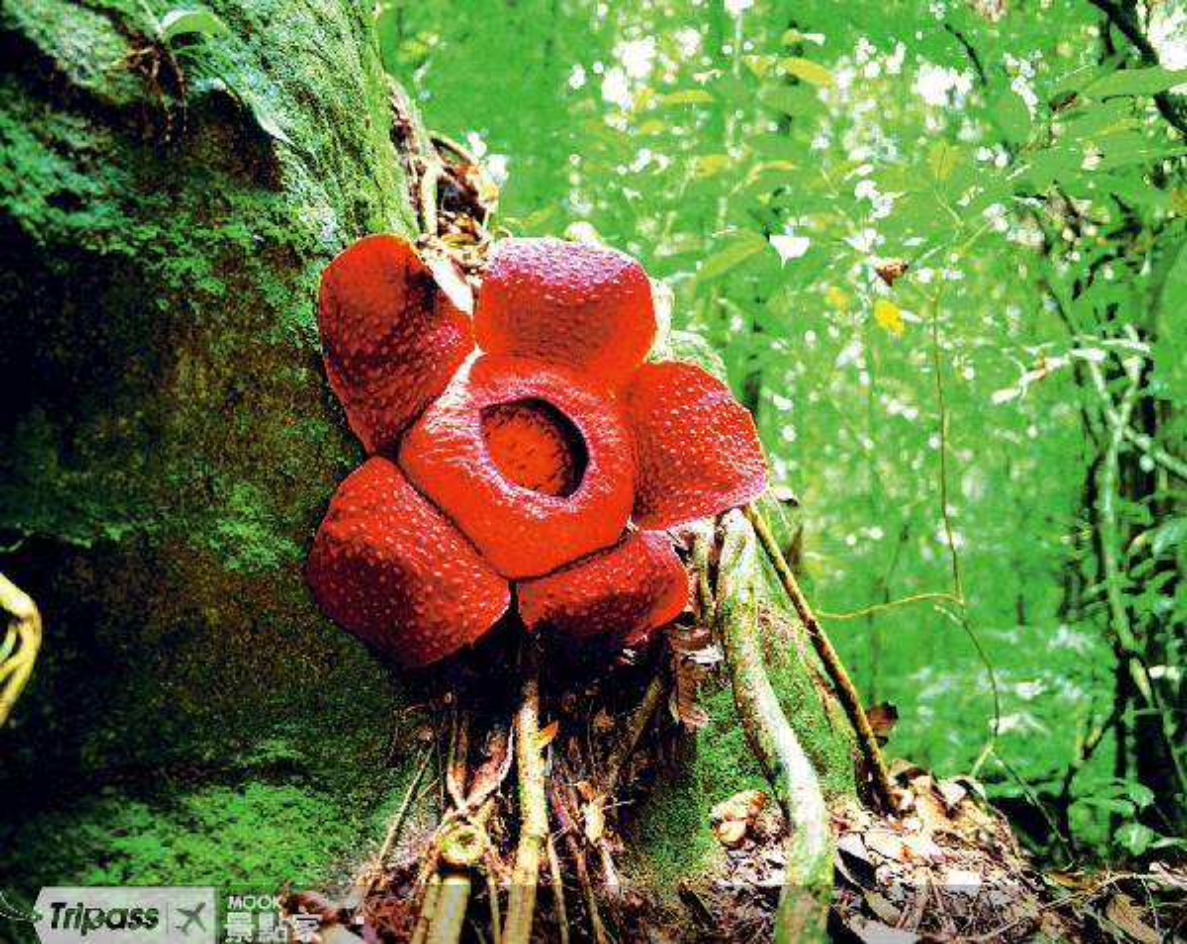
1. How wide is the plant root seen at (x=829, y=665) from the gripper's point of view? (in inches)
0.9 inches
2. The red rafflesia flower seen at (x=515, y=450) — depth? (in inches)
43.6 inches
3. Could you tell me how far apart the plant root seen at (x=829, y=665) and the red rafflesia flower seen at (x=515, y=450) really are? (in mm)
701 millimeters
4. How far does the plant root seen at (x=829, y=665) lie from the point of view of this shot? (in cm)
152.7 centimeters
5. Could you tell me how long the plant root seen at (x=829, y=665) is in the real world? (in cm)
52.5 centimeters
